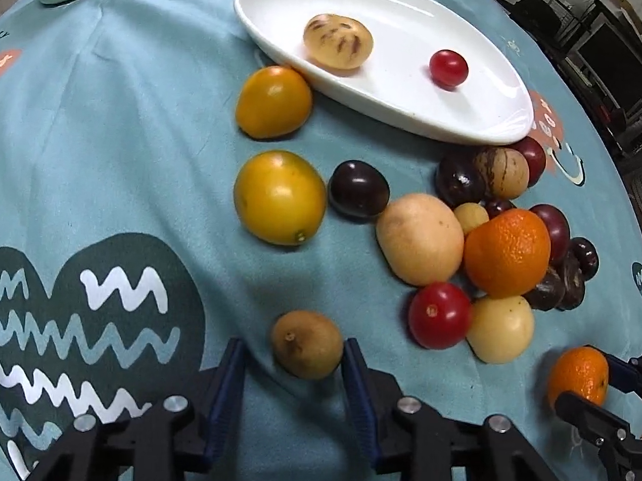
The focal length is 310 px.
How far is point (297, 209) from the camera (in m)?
0.116
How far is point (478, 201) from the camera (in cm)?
15.6
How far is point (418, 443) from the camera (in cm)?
6.1
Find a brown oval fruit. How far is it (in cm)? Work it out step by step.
Position in the image: (307, 343)
Opposite edges: (271, 341), (342, 348)
Size in pixels = sqrt((342 - 271)^2 + (348 - 341)^2) = 71 px
Real size: about 2.6 cm
Depth = focal length * real size / size in pixels = 310 * 2.6 / 71 = 11.4 cm
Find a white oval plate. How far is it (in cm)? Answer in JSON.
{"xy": [490, 108], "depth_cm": 19.7}
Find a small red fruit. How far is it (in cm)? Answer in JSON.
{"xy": [439, 314], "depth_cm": 11.8}
